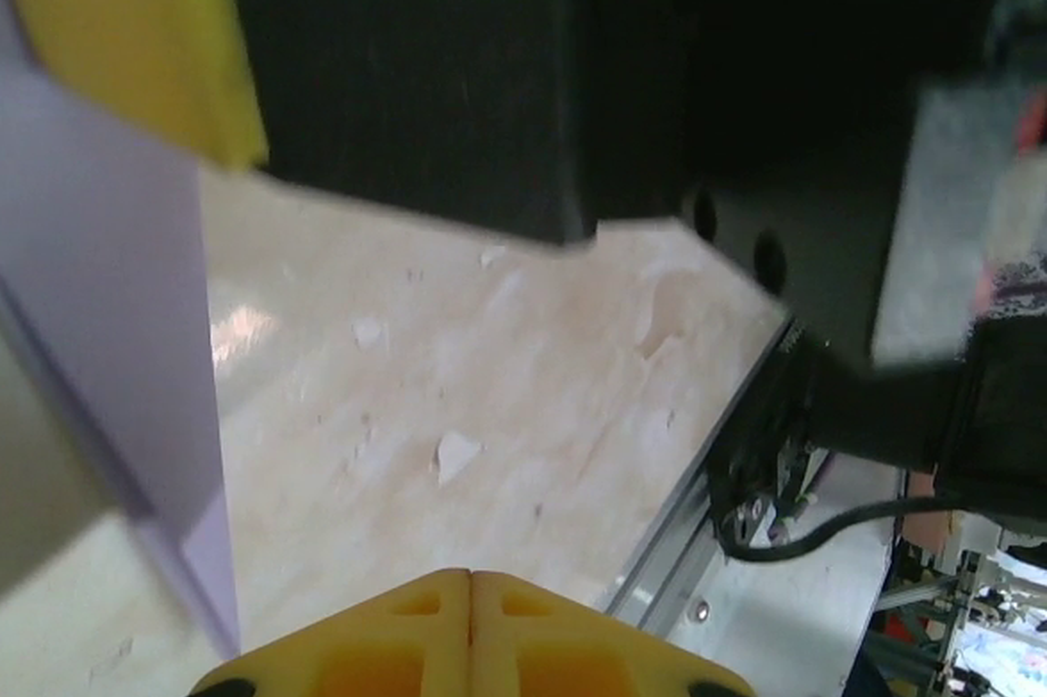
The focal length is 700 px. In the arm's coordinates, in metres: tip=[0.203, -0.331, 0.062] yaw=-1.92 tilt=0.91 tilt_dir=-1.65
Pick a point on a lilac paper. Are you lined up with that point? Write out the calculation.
Lilac paper: pixel (70, 213)
Spot straight below the gripper: (255, 503)
Offset right in the image ≈ -0.025 m
Offset up in the image ≈ 0.052 m
Image right, in the arm's axes = (cos(yaw), sin(yaw)) = (cos(-1.92), sin(-1.92)) = (-0.342, -0.940)
Image up, in the arm's axes = (-sin(yaw), cos(yaw)) = (0.940, -0.342)
Move = offset right * image right + offset up * image up = -0.025 * (-0.342, -0.940) + 0.052 * (0.940, -0.342) = (0.057, 0.006) m
Goal = tip + move = (0.203, -0.331) + (0.057, 0.006) = (0.260, -0.325) m
Length of the move = sqrt(0.057^2 + 0.006^2) = 0.057 m
Lined up (within 0.02 m)? 0.057 >= 0.02, so no
